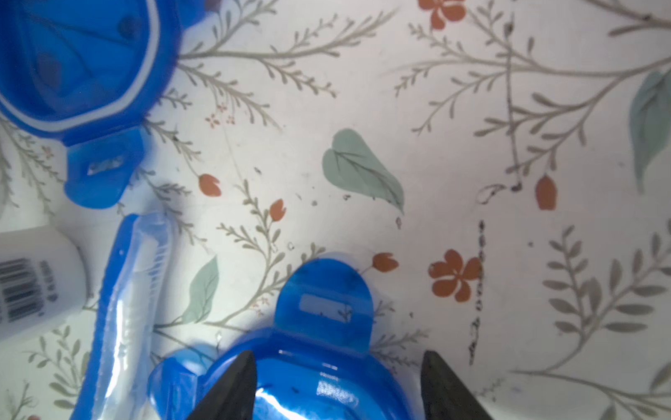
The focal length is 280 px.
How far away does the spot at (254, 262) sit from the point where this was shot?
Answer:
Approximately 10.6 centimetres.
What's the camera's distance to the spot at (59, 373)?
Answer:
Approximately 12.8 centimetres.
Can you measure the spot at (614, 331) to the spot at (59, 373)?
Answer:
Approximately 22.0 centimetres.
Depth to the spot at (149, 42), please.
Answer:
Approximately 9.7 centimetres.
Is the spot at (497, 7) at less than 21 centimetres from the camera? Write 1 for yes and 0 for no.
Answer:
1
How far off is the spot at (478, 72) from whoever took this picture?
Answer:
Approximately 8.7 centimetres.
